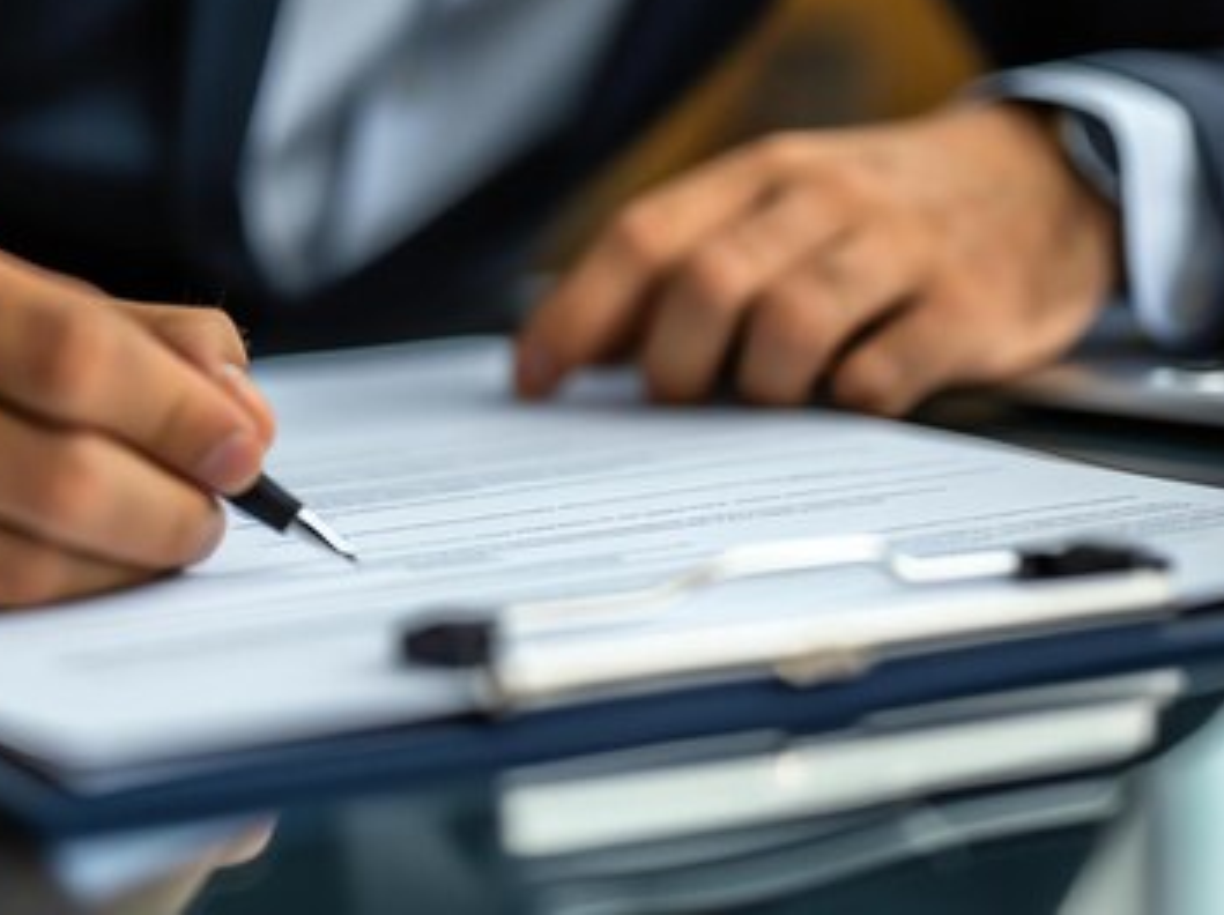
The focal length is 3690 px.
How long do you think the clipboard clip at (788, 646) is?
11 centimetres.

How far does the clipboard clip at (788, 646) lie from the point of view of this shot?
52 centimetres.

